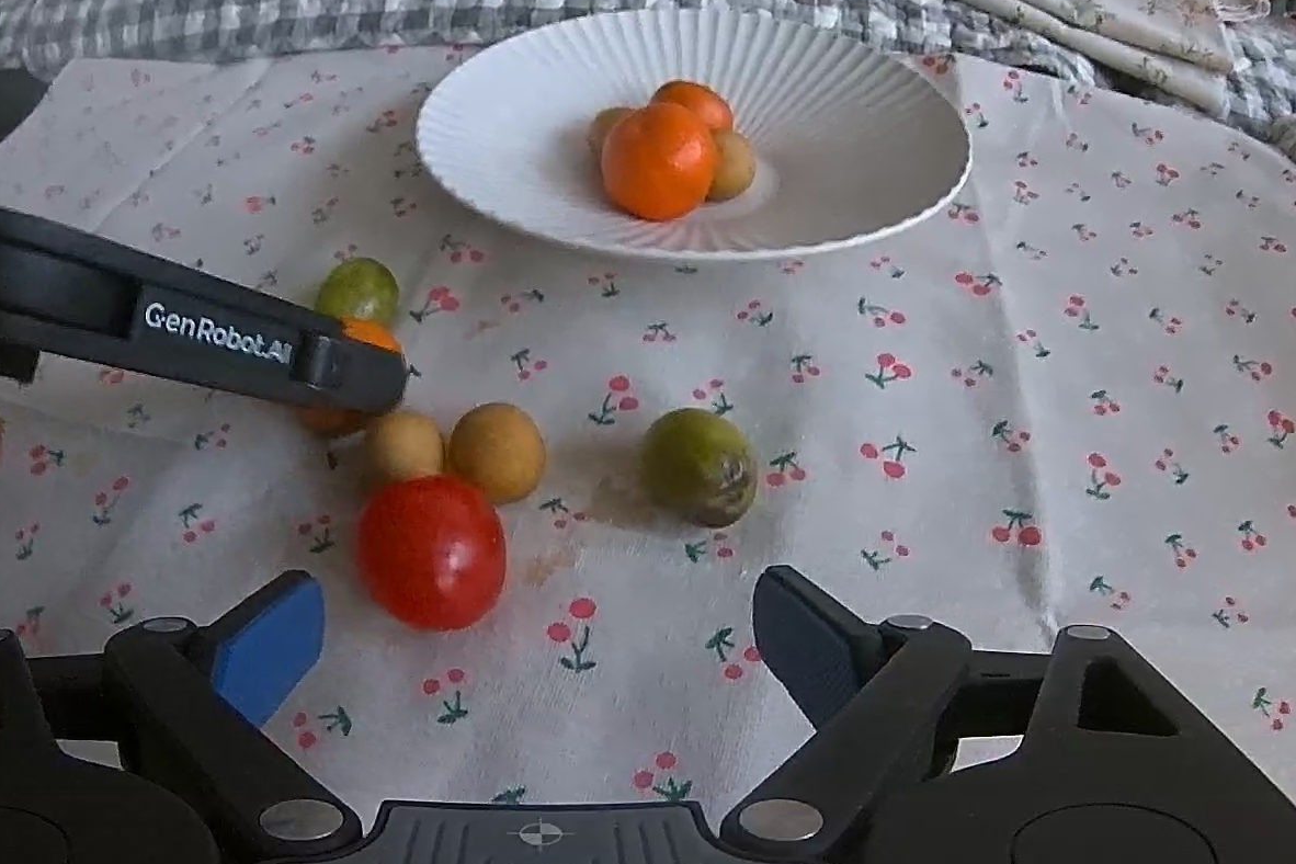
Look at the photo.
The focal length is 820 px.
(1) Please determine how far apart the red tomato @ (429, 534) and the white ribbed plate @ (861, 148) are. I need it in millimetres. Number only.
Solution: 233
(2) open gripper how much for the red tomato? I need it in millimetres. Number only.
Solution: 35
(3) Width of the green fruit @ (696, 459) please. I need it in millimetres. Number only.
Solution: 32
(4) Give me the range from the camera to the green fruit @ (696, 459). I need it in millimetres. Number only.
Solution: 199
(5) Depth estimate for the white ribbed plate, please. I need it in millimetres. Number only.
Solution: 302
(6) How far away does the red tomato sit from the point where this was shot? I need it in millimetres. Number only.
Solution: 182
